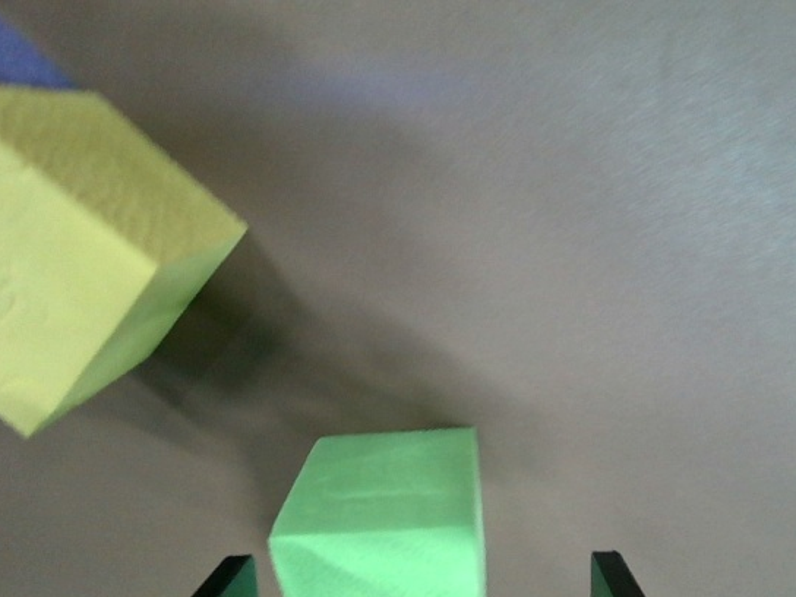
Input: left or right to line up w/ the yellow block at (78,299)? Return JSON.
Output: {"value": "left"}
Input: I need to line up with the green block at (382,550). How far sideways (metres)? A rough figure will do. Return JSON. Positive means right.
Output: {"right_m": -0.01}
